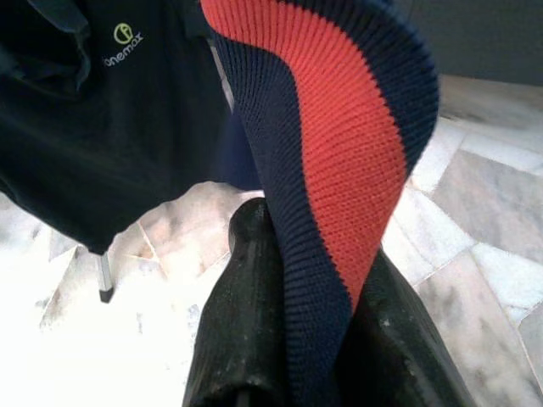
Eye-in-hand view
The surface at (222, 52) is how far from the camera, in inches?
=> 2.6
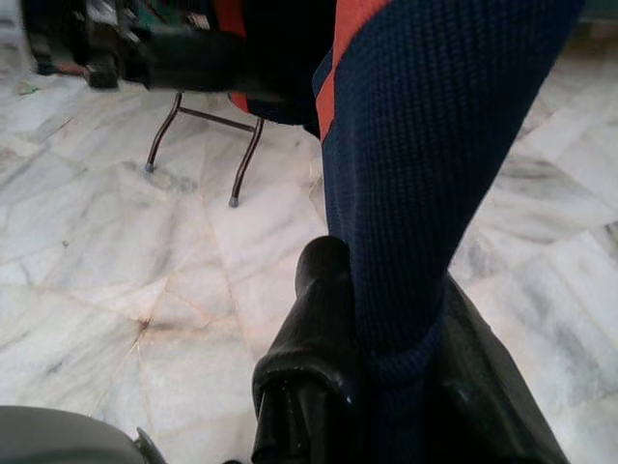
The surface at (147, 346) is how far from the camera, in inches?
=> 33.2
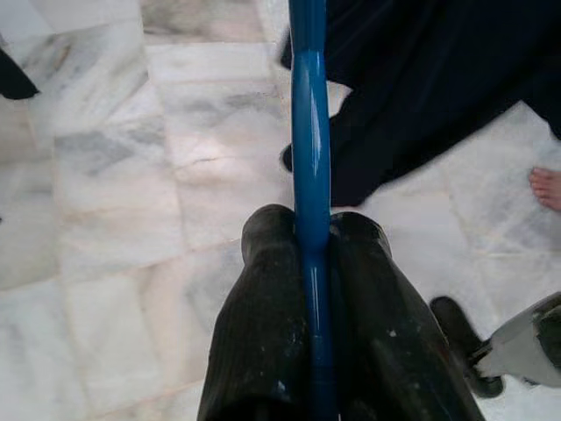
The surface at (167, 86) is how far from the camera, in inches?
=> 33.0
